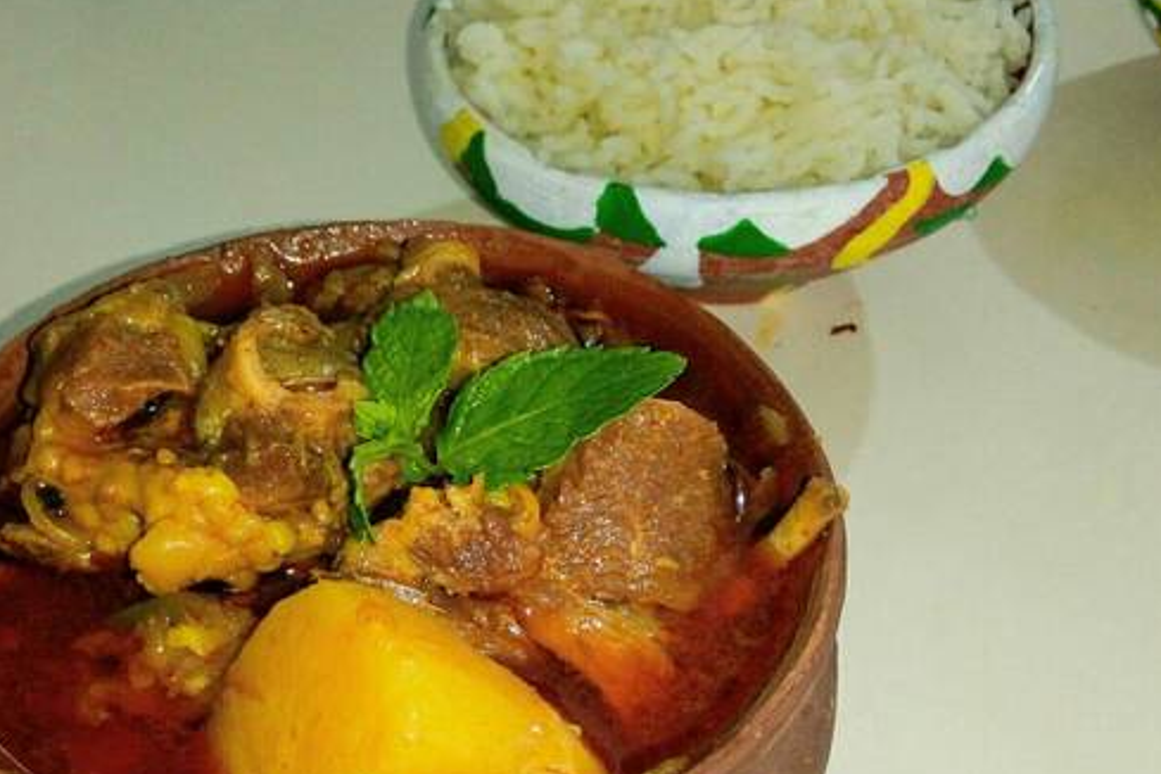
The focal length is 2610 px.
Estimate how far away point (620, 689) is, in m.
0.484
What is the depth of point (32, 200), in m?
0.741
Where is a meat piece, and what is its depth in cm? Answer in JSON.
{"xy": [281, 409], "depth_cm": 48.1}
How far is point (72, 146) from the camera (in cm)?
76.3
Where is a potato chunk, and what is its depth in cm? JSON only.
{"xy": [388, 725], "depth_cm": 44.7}
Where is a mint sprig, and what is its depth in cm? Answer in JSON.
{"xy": [487, 404], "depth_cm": 47.9}
